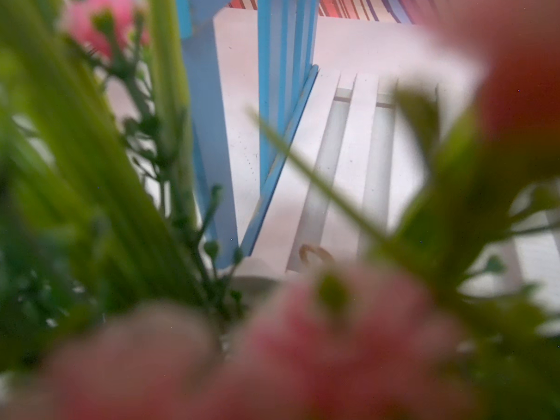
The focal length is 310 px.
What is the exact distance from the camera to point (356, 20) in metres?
0.393

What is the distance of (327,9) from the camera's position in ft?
1.424

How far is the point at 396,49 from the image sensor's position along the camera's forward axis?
13.52 inches

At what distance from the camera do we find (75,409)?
5.2 centimetres

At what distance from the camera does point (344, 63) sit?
0.324 meters

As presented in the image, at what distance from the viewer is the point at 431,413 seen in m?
0.060

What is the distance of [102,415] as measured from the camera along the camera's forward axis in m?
0.051

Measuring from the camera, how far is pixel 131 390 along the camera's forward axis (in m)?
0.056

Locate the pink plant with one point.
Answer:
(335, 367)

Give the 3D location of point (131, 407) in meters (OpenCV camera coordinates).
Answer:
(-0.027, 0.033, 0.054)
